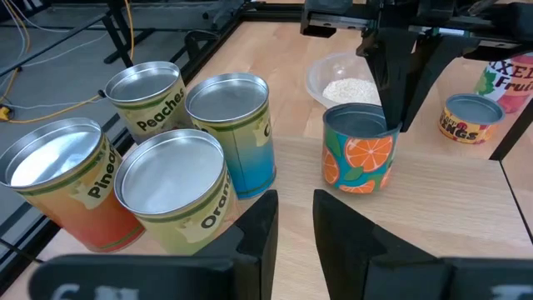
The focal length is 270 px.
(1) Determine whether the bowl located at 343,66 or the orange-green can located at 60,162 is closer to the gripper's fingertip. Use a full sentence.
Solution: The hand is nearer to either the bowl located at 343,66 or the orange-green can located at 60,162, and that one is the orange-green can.
